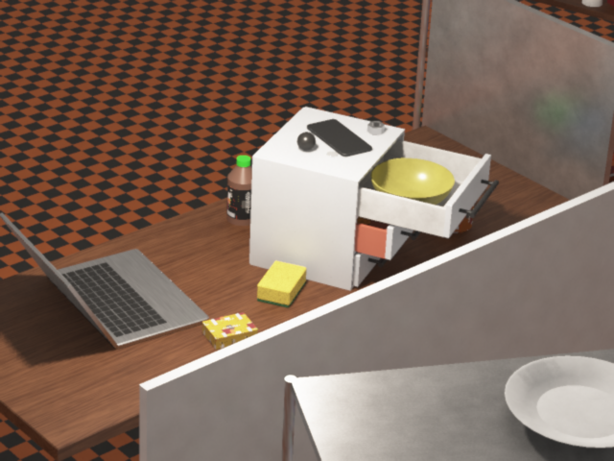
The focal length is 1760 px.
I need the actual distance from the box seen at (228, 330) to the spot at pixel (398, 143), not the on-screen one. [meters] approx. 0.59 m
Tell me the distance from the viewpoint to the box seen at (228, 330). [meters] approx. 3.43 m
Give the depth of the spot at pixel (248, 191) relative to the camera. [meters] approx. 3.81 m
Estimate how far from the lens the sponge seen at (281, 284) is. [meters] approx. 3.57 m
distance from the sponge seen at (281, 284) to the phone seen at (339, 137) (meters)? approx. 0.34 m
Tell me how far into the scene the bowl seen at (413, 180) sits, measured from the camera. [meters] approx. 3.66 m
